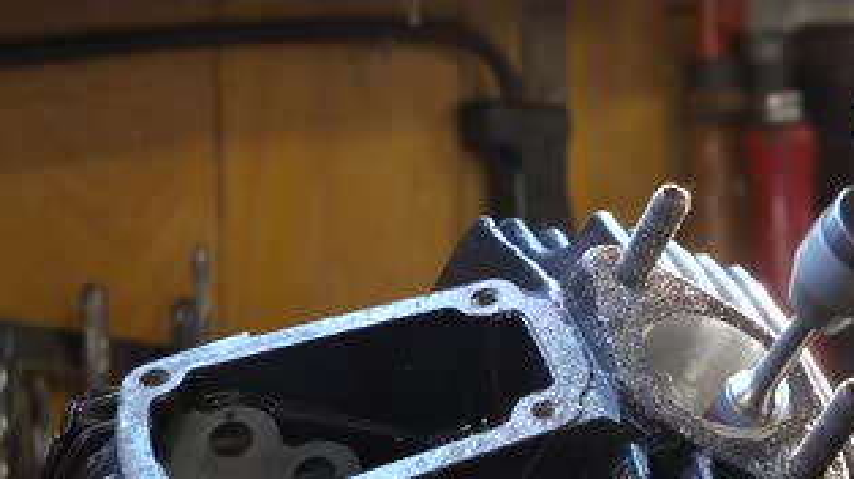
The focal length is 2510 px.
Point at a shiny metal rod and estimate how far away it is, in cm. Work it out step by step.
Position in the image: (771, 371)
Endpoints: (741, 409), (806, 325)
Size in pixels = √((806 − 741)² + (409 − 325)²) = 106 px
True size ≈ 2.5 cm
Depth = focal length × true size ÷ size in pixels = 2510 × 2.5 ÷ 106 = 59.2 cm
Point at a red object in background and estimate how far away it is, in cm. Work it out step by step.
Position in the image: (781, 194)
Endpoints: (776, 298), (787, 121)
Size in pixels = √((787 − 776)² + (298 − 121)²) = 177 px
True size ≈ 8.1 cm
Depth = focal length × true size ÷ size in pixels = 2510 × 8.1 ÷ 177 = 114.9 cm
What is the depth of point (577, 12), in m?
1.147
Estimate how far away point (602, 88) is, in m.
1.163
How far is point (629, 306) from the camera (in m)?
0.601
